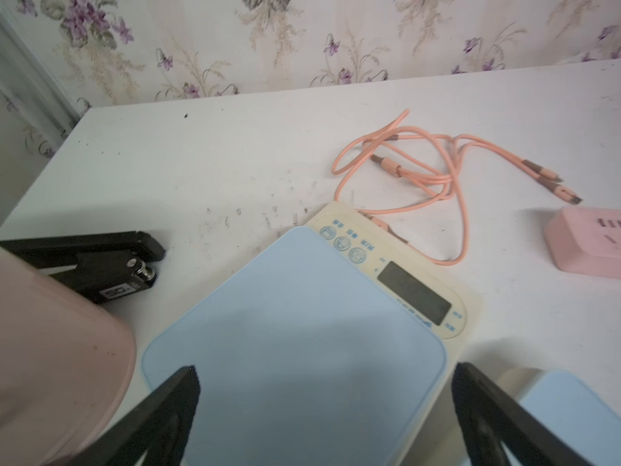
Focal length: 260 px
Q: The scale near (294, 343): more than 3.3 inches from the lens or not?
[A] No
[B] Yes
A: [B] Yes
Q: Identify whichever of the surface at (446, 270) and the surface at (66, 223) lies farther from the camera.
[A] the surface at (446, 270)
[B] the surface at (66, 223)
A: [B] the surface at (66, 223)
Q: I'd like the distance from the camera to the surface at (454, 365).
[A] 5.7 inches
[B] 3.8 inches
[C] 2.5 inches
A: [A] 5.7 inches
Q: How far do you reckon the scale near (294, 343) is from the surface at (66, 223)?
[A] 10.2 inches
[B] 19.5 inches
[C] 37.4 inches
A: [A] 10.2 inches
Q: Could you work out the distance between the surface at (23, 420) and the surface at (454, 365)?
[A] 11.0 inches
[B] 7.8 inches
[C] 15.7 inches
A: [B] 7.8 inches
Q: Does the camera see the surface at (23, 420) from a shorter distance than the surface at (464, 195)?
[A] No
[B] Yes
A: [B] Yes
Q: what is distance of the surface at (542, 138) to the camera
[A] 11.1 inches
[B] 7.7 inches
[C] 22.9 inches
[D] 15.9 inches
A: [A] 11.1 inches
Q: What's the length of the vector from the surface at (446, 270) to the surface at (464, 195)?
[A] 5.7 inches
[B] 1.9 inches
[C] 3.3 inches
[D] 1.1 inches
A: [C] 3.3 inches
